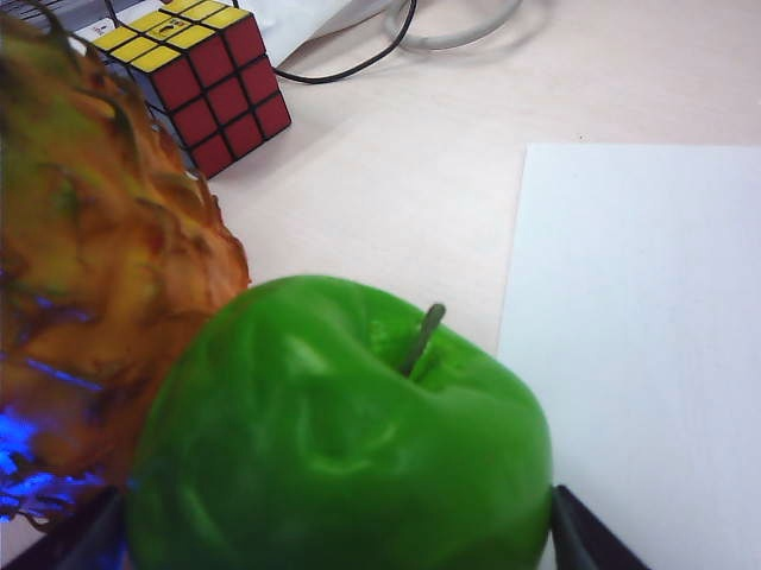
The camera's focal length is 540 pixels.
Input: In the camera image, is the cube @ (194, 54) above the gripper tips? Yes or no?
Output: yes
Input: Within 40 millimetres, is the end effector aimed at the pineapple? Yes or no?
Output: no
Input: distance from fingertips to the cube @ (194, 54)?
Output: 207 millimetres
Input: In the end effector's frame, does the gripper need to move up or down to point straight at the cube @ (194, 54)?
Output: up
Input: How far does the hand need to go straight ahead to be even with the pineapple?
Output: 27 millimetres
